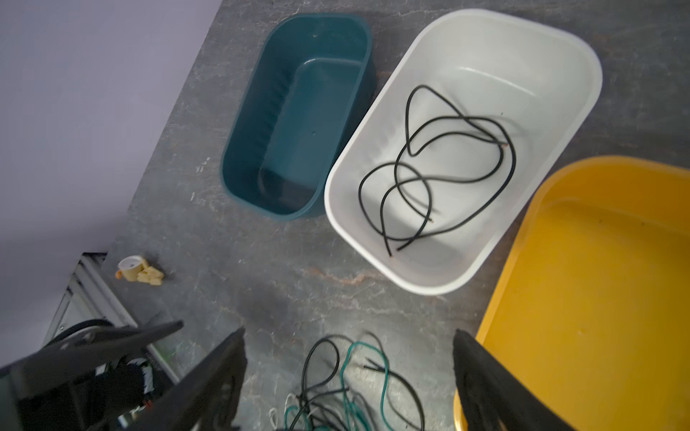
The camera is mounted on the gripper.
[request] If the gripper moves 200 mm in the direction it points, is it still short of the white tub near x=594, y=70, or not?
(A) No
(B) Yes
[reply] A
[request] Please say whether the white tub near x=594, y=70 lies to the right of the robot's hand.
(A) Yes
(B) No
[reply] A
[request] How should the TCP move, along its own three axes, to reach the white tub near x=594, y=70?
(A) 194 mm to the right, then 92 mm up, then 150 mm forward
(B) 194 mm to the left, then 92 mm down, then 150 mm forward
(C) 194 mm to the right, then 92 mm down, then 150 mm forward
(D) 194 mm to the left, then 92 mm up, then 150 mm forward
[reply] A
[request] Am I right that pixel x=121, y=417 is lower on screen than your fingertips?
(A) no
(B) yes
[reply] B
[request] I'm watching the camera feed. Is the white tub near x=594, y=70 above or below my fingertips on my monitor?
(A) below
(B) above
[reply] B
